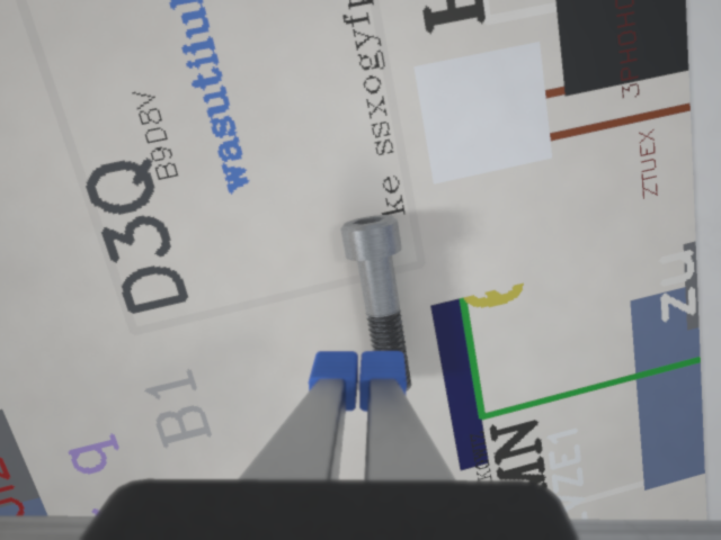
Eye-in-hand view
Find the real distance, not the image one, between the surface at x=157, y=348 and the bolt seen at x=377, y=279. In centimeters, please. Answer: 10.5
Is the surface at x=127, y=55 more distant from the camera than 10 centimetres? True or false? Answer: true
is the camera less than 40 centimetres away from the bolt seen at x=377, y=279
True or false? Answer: true
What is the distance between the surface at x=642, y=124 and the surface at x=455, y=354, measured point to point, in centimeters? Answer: 14.0
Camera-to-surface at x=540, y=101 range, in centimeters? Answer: 24.4
